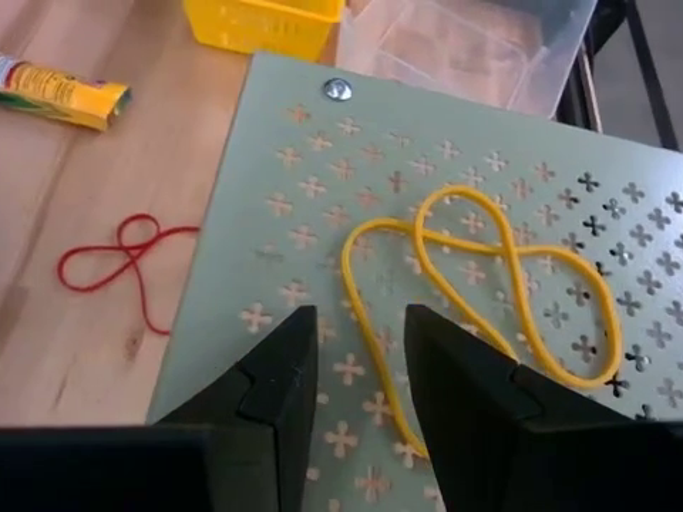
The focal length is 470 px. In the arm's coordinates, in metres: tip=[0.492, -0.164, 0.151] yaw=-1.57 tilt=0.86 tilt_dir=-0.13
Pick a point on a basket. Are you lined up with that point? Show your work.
Basket: pixel (282, 27)
Spot straight below the gripper: (368, 336)
Error right in the image ≈ -0.026 m
Error up in the image ≈ 0.248 m
Image right, in the arm's axes = (cos(yaw), sin(yaw)) = (cos(-1.57), sin(-1.57)) = (0.001, -1.000)
Image up, in the arm's axes = (-sin(yaw), cos(yaw)) = (1.000, 0.001)
Move = error right × image right + error up × image up = -0.026 × (0.001, -1.000) + 0.248 × (1.000, 0.001) = (0.248, 0.026) m
New position = tip + move = (0.492, -0.164) + (0.248, 0.026) = (0.740, -0.138) m
Length of the move = √(0.248² + 0.026²) = 0.249 m
Lined up (within 0.02 m)? 0.249 ≥ 0.02, so no
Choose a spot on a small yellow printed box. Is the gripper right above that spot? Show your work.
Small yellow printed box: pixel (4, 80)
Spot straight below the gripper: (368, 336)
Error right in the image ≈ -0.190 m
Error up in the image ≈ 0.188 m
Image right, in the arm's axes = (cos(yaw), sin(yaw)) = (cos(-1.57), sin(-1.57)) = (0.001, -1.000)
Image up, in the arm's axes = (-sin(yaw), cos(yaw)) = (1.000, 0.001)
Move = error right × image right + error up × image up = -0.190 × (0.001, -1.000) + 0.188 × (1.000, 0.001) = (0.188, 0.190) m
New position = tip + move = (0.492, -0.164) + (0.188, 0.190) = (0.680, 0.026) m
Length of the move = √(0.188² + 0.190²) = 0.267 m
Lined up (within 0.02 m)? 0.267 ≥ 0.02, so no
